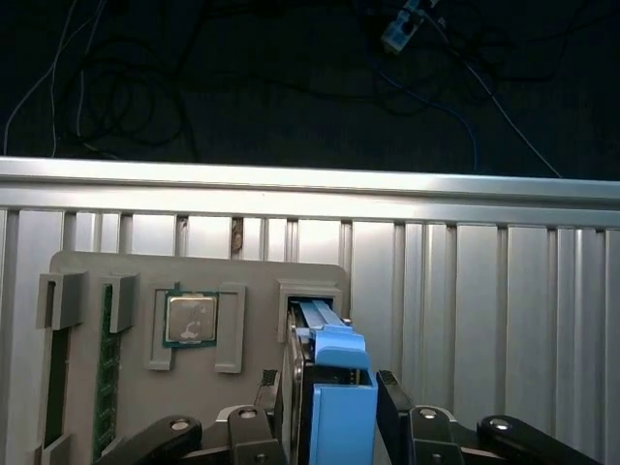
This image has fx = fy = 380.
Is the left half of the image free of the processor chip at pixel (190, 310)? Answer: No
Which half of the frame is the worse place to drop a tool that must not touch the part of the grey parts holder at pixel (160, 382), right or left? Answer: Left
